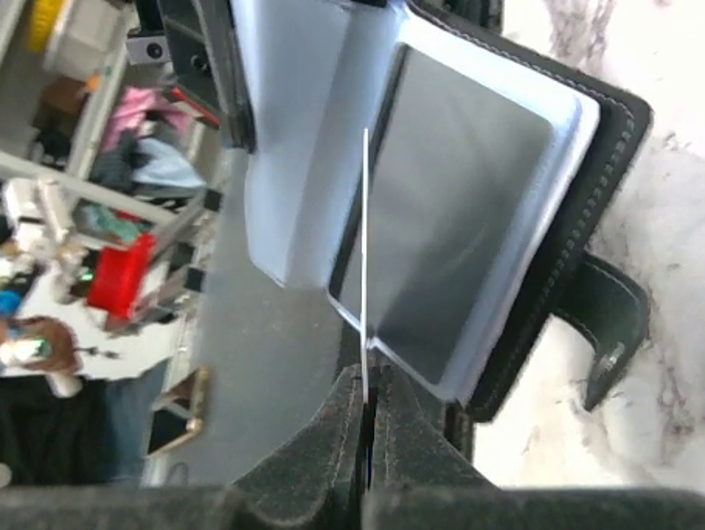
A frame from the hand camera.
### Need the closer of the spot at [135, 111] and the spot at [621, 407] to the camera.
The spot at [621, 407] is nearer.

### Report the depth value at the spot at [41, 118].
Roughly 224.7 cm from the viewpoint.

### Please identify which of the spot at [483, 432] and the spot at [247, 103] is nearest the camera.
The spot at [247, 103] is closer to the camera.

